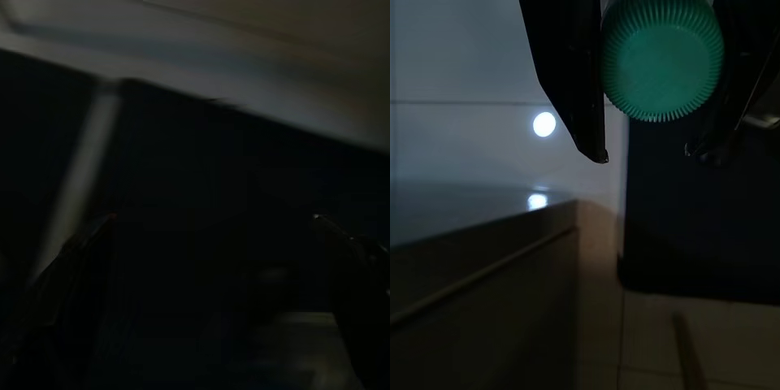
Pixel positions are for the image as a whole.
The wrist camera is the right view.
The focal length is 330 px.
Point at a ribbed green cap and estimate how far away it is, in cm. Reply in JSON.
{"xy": [661, 56], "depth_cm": 7.6}
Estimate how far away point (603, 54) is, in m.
0.074
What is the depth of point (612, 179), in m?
0.710
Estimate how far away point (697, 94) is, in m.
0.082
